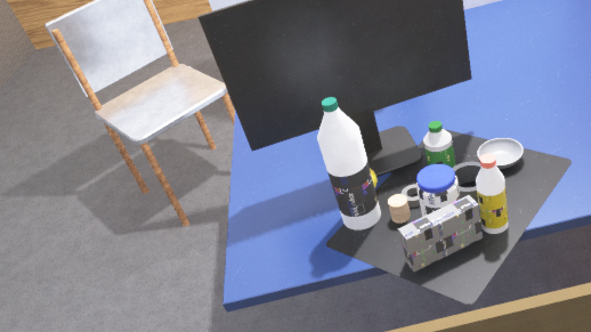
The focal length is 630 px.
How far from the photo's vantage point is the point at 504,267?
2037 mm

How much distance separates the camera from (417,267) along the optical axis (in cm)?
123.6

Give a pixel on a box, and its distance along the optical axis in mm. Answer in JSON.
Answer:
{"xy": [440, 233], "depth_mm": 1209}

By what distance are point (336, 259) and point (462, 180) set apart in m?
0.344

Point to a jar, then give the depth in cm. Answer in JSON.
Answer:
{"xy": [436, 187], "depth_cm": 122.6}

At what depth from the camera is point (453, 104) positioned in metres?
1.664

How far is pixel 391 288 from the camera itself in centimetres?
211.0

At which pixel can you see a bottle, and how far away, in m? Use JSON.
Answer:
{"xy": [492, 196], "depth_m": 1.198}

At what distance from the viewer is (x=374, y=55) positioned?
1416 mm

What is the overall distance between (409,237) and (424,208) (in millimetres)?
111

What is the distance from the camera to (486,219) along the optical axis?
1244 millimetres

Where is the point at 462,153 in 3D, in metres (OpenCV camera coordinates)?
(0.404, -0.031, 1.491)

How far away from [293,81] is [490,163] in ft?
1.596

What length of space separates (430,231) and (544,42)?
893mm

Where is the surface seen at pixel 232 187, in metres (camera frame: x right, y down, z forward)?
(-0.160, 0.056, 1.641)

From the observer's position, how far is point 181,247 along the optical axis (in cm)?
259.7

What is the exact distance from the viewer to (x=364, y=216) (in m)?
1.359

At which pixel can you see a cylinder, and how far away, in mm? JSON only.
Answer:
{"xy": [399, 208], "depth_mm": 1335}
